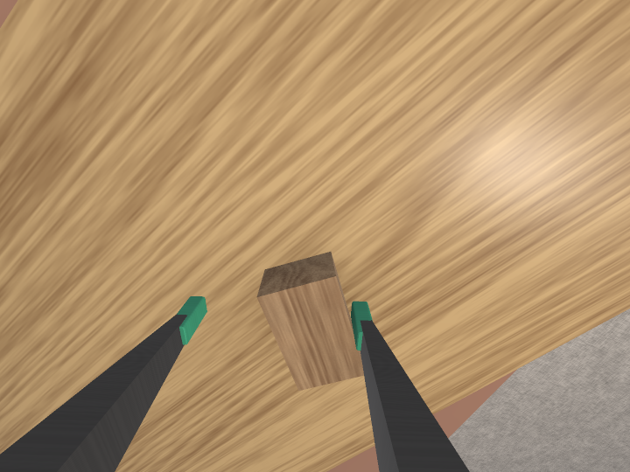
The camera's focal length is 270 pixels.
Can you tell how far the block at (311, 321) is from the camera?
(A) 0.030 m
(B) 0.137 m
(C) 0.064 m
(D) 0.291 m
(B)
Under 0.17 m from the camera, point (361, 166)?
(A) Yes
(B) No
(A)
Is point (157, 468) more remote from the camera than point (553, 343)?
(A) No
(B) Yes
(B)
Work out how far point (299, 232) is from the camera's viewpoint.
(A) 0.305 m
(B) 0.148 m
(B)
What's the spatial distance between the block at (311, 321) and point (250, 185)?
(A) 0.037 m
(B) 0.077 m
(B)
